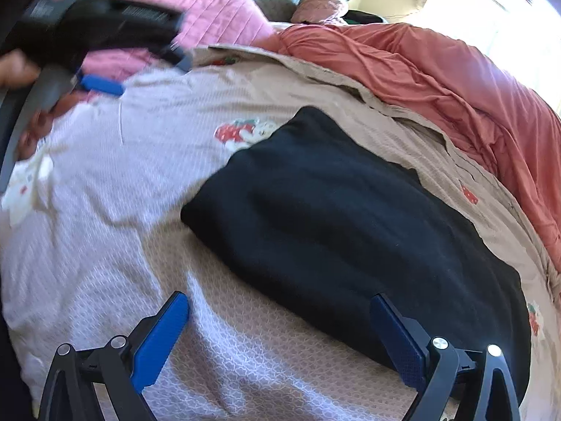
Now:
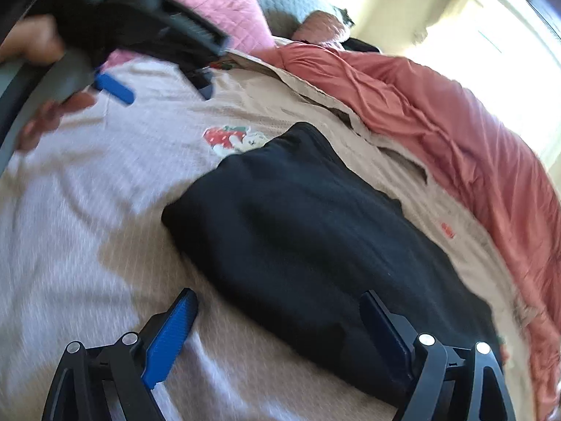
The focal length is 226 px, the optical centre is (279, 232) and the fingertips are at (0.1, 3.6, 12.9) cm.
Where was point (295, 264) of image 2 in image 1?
[302, 243]
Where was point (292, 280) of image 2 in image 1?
[299, 258]
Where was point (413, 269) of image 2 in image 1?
[426, 238]
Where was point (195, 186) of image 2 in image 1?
[207, 183]
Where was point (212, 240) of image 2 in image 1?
[225, 231]
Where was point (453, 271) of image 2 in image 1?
[477, 238]
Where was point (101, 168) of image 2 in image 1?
[124, 181]
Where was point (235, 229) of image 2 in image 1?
[246, 218]
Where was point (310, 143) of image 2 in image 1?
[316, 126]
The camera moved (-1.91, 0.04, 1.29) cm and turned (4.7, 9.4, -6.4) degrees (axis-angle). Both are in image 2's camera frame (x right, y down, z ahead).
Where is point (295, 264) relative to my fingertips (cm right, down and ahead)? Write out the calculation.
Same point in image 1: (302, 243)
Lens distortion: small
Corrected for the turn = (302, 243) rotated by (-4.7, -9.4, 6.4) degrees = (262, 262)
Shift in x = 262 − 295 = -33 px
Pixels from centre = 262 − 279 = -17 px
Depth = (focal length × move right − pixels from centre × move ahead) ÷ shift = (226 × (-1.91) − (-17) × 1.29) ÷ (-33) = (-431.66 − (-21.93)) ÷ (-33) = -409.73 ÷ (-33) = 12.4 cm
Right of the camera = (x − centre x) × depth ÷ focal length = (295 − 279) × 12.4 ÷ 226 = 0.9 cm
Down from the camera = (y − centre y) × depth ÷ focal length = (264 − 232) × 12.4 ÷ 226 = 1.8 cm
Offset = (right, down, depth) − fingertips = (0.9, 1.8, 12.4) − (0.1, 3.6, 12.9) = (0.8, -1.8, -0.5) cm
If I closed now, would that point be between the fingertips? no
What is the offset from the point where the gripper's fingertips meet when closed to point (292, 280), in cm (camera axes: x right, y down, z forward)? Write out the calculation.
Same point in image 1: (299, 258)
Lens distortion: small
Corrected for the turn = (299, 258) rotated by (-4.7, -9.4, 6.4) degrees = (258, 277)
Shift in x = 258 − 292 = -34 px
Pixels from centre = 258 − 279 = -21 px
Depth = (focal length × move right − pixels from centre × move ahead) ÷ shift = (226 × (-1.91) − (-21) × 1.29) ÷ (-34) = (-431.66 − (-27.09)) ÷ (-34) = -404.57 ÷ (-34) = 11.9 cm
Right of the camera = (x − centre x) × depth ÷ focal length = (292 − 279) × 11.9 ÷ 226 = 0.7 cm
Down from the camera = (y − centre y) × depth ÷ focal length = (280 − 232) × 11.9 ÷ 226 = 2.5 cm
Offset = (right, down, depth) − fingertips = (0.7, 2.5, 11.9) − (0.1, 3.6, 12.9) = (0.6, -1.1, -1.0) cm
If I closed now, would that point be between the fingertips? maybe
